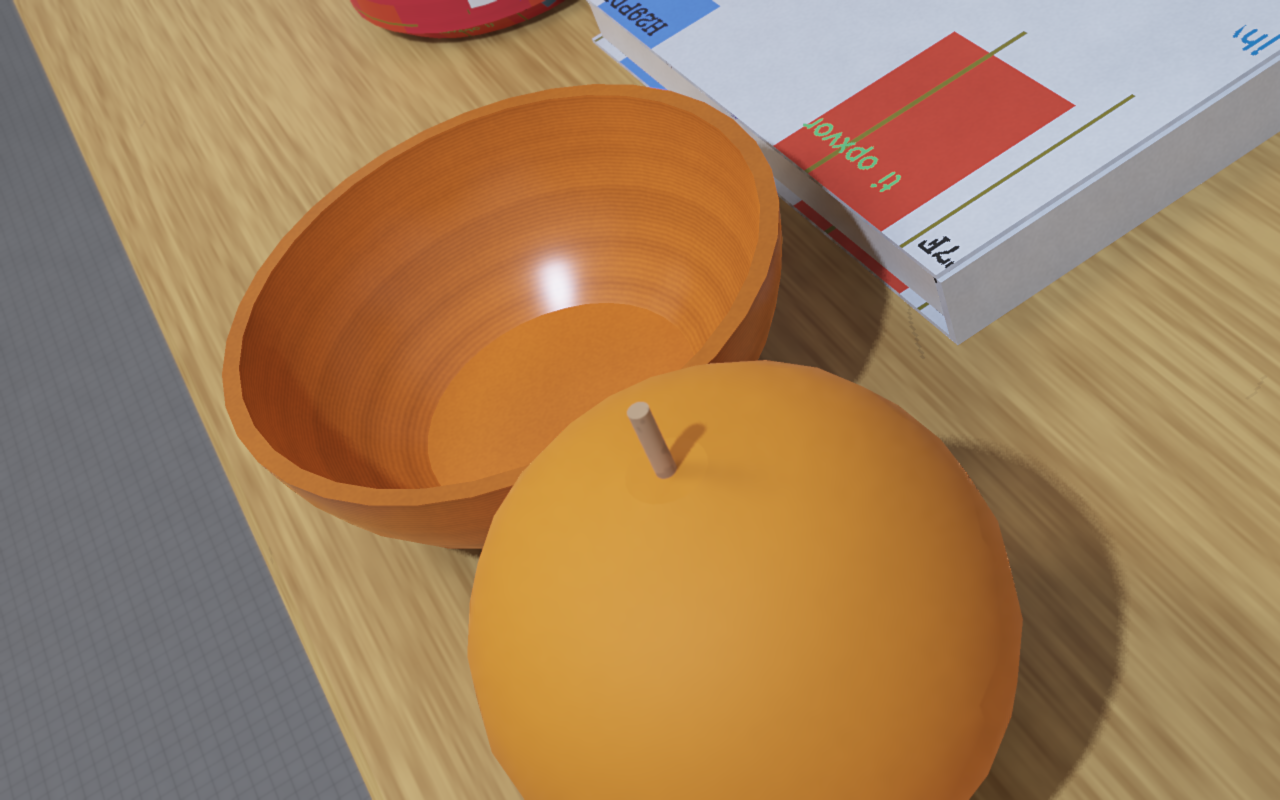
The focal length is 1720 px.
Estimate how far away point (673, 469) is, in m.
0.19
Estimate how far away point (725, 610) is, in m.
0.18
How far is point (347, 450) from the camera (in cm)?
28.7
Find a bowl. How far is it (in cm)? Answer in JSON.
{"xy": [498, 299], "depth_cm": 31.2}
